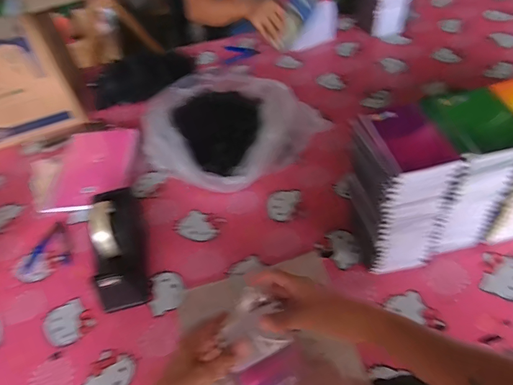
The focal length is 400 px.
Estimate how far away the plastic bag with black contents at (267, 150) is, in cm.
89.1
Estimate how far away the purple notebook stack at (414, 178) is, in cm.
61.3
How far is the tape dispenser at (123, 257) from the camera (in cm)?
68.8
